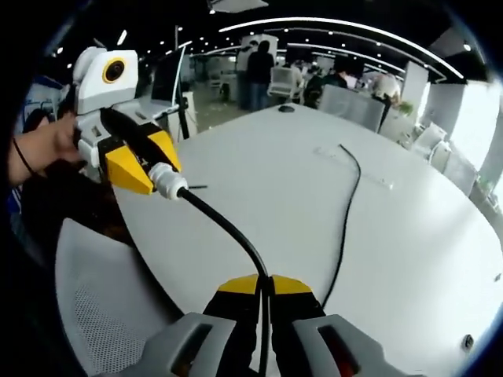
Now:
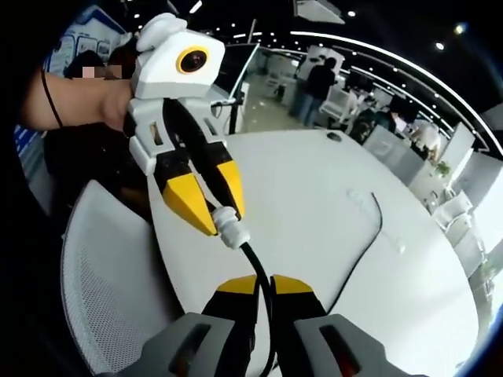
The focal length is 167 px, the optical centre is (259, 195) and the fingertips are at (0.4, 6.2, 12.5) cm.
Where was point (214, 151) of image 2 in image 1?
[145, 129]
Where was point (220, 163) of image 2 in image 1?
[150, 134]
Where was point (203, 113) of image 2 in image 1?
[133, 109]
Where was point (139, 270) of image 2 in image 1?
[133, 290]
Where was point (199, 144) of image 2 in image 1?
[131, 128]
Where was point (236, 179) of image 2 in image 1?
[168, 140]
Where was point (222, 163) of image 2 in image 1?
[152, 134]
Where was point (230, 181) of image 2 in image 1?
[161, 144]
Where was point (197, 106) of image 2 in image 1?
[128, 106]
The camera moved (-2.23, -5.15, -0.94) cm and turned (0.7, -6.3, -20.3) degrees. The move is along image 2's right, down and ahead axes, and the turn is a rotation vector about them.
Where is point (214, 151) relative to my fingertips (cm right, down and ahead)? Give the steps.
Same point in image 1: (145, 129)
Lens distortion: too large to triangulate
Estimated depth ≈ 13.4 cm
Right of the camera ≈ -3.8 cm
Down from the camera ≈ -3.7 cm
From the fingertips = (right, down, depth) - fingertips = (-3.8, -3.7, 13.4) - (0.4, 6.2, 12.5) = (-4.2, -9.9, 0.9) cm
Is that point where the fingertips would close? no
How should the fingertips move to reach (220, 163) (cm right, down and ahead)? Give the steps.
Same point in image 1: (150, 134)
Lens distortion: too large to triangulate
Estimated depth ≈ 13.2 cm
Right of the camera = (x - centre x) · depth / focal length = (220 - 259) · 13.2 / 167 = -3.1 cm
Down from the camera = (y - centre y) · depth / focal length = (163 - 195) · 13.2 / 167 = -2.5 cm
From the fingertips = (right, down, depth) - fingertips = (-3.1, -2.5, 13.2) - (0.4, 6.2, 12.5) = (-3.5, -8.7, 0.7) cm
Is that point where the fingertips would close? no
